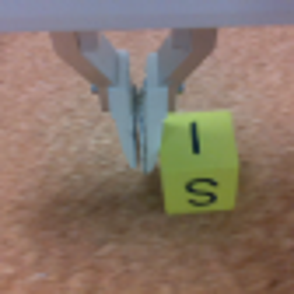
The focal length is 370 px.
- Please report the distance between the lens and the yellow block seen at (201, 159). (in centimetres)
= 16.0
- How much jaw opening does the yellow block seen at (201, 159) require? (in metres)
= 0.032
